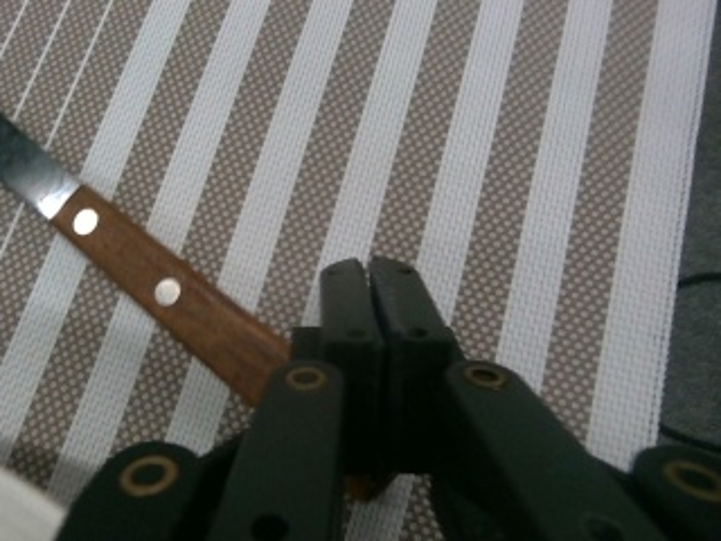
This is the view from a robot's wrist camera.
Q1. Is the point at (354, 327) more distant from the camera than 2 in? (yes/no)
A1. yes

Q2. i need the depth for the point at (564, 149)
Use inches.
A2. 5.0 in

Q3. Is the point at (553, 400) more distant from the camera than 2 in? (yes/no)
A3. yes

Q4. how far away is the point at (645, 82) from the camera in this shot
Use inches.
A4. 5.2 in

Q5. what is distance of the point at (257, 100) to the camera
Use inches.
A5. 5.0 in

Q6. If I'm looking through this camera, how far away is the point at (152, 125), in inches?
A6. 5.0 in

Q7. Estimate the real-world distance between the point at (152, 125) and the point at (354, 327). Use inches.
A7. 3.5 in

